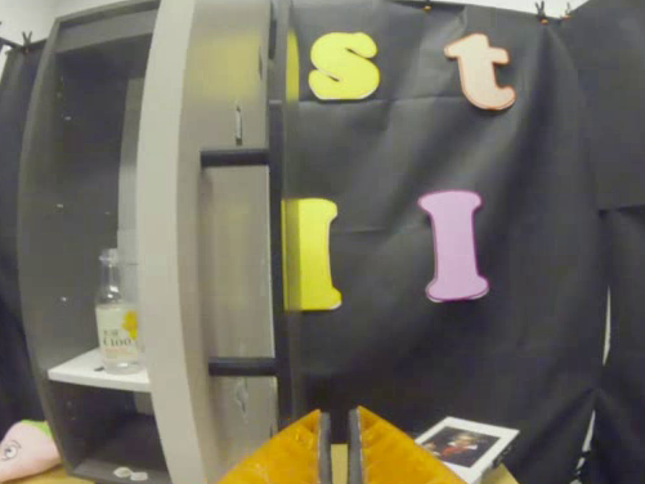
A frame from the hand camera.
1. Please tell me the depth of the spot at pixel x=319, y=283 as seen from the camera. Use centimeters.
It's about 96.7 cm away.
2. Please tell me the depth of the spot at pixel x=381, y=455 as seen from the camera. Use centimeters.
It's about 10.8 cm away.
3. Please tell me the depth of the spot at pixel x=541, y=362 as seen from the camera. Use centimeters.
It's about 89.5 cm away.
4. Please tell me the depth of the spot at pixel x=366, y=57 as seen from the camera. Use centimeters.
It's about 101.4 cm away.
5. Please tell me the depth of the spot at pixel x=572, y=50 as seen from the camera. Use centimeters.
It's about 90.8 cm away.
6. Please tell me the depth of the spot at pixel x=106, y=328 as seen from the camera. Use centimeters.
It's about 50.2 cm away.
